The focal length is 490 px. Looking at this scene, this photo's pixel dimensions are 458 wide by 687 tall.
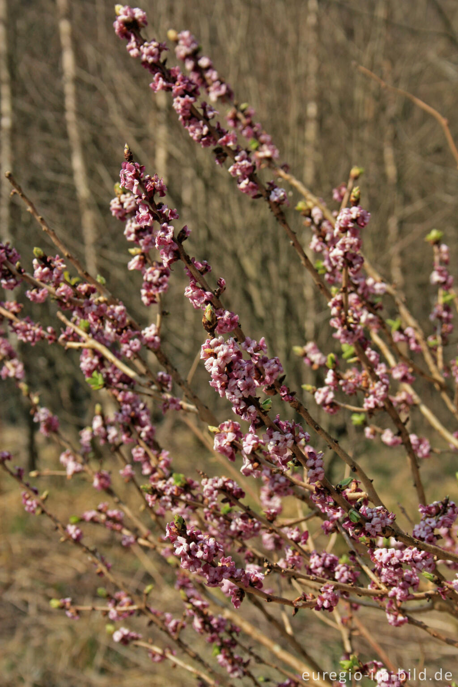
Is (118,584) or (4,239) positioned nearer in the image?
(118,584)

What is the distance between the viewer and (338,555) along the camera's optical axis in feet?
21.5

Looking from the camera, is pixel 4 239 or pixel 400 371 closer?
pixel 400 371

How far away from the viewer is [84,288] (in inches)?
69.3

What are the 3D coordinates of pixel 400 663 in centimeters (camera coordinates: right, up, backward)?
(155, -288, -439)

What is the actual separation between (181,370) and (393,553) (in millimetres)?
7662

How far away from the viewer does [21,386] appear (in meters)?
2.16

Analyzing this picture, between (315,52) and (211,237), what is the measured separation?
2.94 metres

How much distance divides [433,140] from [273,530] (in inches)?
396

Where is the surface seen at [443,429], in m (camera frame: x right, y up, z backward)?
(0.99, -0.40, -2.25)

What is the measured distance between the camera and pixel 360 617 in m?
4.70

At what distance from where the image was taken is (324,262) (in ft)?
6.25

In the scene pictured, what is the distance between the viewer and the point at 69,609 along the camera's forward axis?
225 cm

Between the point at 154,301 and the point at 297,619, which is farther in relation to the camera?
the point at 297,619

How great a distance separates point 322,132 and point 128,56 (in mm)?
3288

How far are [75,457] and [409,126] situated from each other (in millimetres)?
9842

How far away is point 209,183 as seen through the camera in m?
7.11

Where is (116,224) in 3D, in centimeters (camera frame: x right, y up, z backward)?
(-205, 216, -888)

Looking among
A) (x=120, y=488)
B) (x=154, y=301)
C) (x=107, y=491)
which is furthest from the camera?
(x=120, y=488)

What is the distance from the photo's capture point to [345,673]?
218 centimetres

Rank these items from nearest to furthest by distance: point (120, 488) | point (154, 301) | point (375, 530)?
point (375, 530) → point (154, 301) → point (120, 488)

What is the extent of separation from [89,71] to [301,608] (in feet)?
29.1

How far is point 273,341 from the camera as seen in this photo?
7.32 metres
